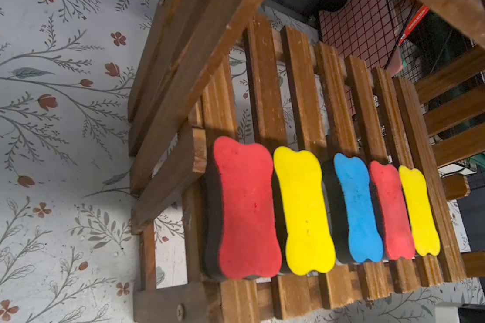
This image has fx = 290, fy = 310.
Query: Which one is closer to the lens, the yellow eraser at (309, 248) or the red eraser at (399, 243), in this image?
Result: Of the red eraser at (399, 243) and the yellow eraser at (309, 248), the one nearer the lens is the yellow eraser.
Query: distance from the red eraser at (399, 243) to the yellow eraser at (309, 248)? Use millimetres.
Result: Straight-line distance, the red eraser at (399, 243) to the yellow eraser at (309, 248): 86 millimetres.
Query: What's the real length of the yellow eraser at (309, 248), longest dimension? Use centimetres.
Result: The longest visible dimension of the yellow eraser at (309, 248) is 6.6 centimetres.
